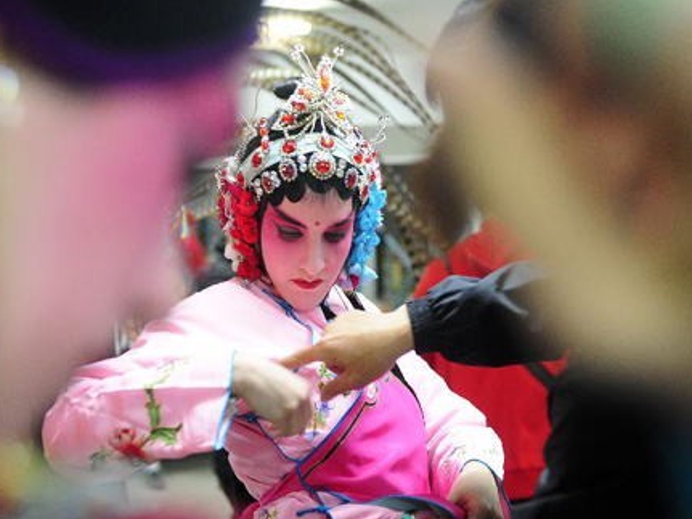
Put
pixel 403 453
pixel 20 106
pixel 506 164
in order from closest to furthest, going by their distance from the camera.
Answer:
pixel 20 106
pixel 506 164
pixel 403 453

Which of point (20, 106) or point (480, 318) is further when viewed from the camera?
point (480, 318)

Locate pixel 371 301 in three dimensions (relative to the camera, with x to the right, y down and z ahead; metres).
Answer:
(0.03, 0.05, 1.08)

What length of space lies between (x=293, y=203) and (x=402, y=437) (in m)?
0.29

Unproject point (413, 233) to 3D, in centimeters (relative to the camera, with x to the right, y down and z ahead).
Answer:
(8, -3, 102)

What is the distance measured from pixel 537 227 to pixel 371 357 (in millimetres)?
200

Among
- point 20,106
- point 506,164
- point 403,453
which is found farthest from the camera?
point 403,453

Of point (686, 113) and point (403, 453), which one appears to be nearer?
point (686, 113)

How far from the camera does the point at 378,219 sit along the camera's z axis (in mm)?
1021

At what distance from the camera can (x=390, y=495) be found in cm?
95

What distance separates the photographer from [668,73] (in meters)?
0.75

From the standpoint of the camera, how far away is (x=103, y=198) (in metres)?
0.70

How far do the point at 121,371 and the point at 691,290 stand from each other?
19.1 inches

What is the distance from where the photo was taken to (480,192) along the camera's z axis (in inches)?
32.7

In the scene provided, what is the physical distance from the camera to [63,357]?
28.1 inches

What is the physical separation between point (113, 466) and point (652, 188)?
51 centimetres

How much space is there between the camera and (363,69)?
1.01m

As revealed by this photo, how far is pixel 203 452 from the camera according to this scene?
80cm

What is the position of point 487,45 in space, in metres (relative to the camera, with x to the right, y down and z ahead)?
(0.13, -0.19, 0.81)

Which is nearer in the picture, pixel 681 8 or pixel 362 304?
pixel 681 8

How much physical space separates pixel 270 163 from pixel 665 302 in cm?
42

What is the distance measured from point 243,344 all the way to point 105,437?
201 mm

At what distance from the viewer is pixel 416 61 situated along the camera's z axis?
924 millimetres
